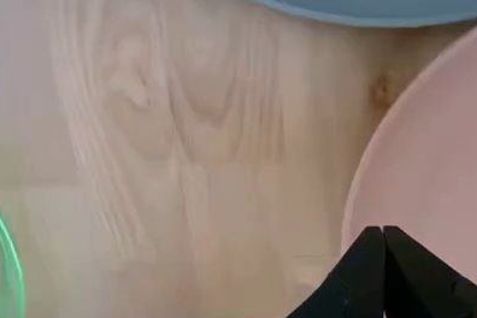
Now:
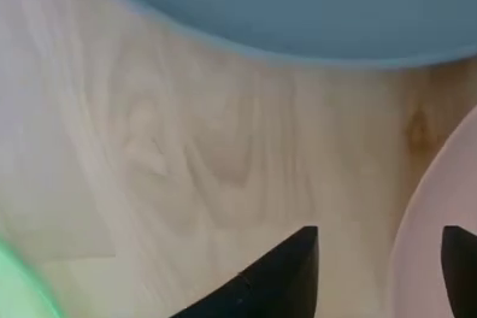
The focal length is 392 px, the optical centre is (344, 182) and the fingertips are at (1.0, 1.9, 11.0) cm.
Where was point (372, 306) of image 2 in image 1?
[323, 248]
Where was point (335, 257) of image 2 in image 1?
[295, 198]
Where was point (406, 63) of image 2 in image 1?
[376, 23]
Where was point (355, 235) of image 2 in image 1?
[316, 179]
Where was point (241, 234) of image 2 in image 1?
[211, 170]
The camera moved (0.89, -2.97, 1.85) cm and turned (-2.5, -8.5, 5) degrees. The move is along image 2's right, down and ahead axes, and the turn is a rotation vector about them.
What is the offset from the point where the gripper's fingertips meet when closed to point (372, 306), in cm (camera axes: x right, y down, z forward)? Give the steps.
Same point in image 1: (323, 248)
Lens distortion: small
Corrected for the turn = (323, 248) rotated by (2.5, 8.5, -5) degrees = (386, 230)
Shift in y = 230 - 306 = -76 px
Pixels from centre = 230 - 182 = 48 px
Depth = (focal length * move down - pixels from centre * move ahead) / shift = (392 * (-2.97) - 48 * 1.85) / (-76) = (-1164.24 - 88.8) / (-76) = -1253.04 / (-76) = 16.5 cm
Right of the camera = (x - centre x) * depth / focal length = (372 - 344) * 16.5 / 392 = 1.2 cm
Down from the camera = (y - centre y) * depth / focal length = (306 - 182) * 16.5 / 392 = 5.2 cm
Offset = (right, down, depth) - fingertips = (1.2, 5.2, 16.5) - (1.0, 1.9, 11.0) = (0.2, 3.3, 5.5) cm
Between the fingers? no
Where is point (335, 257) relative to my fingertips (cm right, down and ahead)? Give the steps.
Same point in image 1: (295, 198)
Lens distortion: small
Corrected for the turn = (295, 198) rotated by (2.5, 8.5, -5) degrees = (354, 182)
Shift in y = 182 - 257 = -75 px
Pixels from centre = 182 - 182 = 0 px
Depth = (focal length * move down - pixels from centre * move ahead) / shift = (392 * (-2.97) - 0 * 1.85) / (-75) = (-1164.24 - 0) / (-75) = -1164.24 / (-75) = 15.5 cm
Right of the camera = (x - centre x) * depth / focal length = (335 - 344) * 15.5 / 392 = -0.4 cm
Down from the camera = (y - centre y) * depth / focal length = (257 - 182) * 15.5 / 392 = 3.0 cm
Offset = (right, down, depth) - fingertips = (-0.4, 3.0, 15.5) - (1.0, 1.9, 11.0) = (-1.4, 1.1, 4.5) cm
Between the fingers? no
